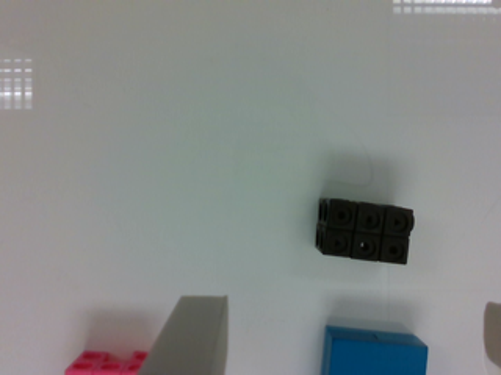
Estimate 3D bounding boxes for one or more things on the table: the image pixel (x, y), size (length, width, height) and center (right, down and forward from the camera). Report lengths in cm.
- pink plastic block: [94, 357]; [2.1, 0.5, 1.6]; [-11.8, 12.7, 36.6] cm

